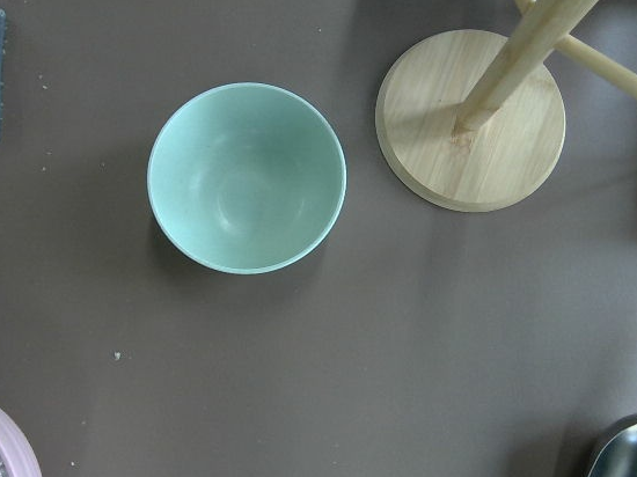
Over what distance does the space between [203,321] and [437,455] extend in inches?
7.79

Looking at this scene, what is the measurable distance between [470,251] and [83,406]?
312mm

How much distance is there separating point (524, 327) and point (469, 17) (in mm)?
257

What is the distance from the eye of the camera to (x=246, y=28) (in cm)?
44.3

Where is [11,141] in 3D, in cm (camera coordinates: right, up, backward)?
(-24.2, 7.6, -41.6)

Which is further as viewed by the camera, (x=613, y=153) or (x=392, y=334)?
(x=613, y=153)

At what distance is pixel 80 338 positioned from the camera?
39.2 centimetres

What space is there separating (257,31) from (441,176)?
0.629 ft

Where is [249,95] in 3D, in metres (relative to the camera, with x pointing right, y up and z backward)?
(-0.048, 0.100, -0.376)

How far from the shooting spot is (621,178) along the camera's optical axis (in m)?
0.435

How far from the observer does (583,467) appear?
1.289 ft

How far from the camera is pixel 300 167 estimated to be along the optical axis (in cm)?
39.7

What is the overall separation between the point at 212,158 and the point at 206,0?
146mm

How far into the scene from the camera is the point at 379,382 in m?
0.397

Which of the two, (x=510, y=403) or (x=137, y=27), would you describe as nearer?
(x=510, y=403)

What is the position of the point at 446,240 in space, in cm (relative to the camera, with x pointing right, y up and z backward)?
(9.9, -0.1, -41.9)

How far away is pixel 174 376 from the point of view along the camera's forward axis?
0.391 meters

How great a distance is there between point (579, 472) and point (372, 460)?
0.152m

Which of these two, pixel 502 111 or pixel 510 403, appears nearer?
pixel 510 403

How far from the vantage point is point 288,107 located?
0.378 meters

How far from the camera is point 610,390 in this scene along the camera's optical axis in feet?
1.326
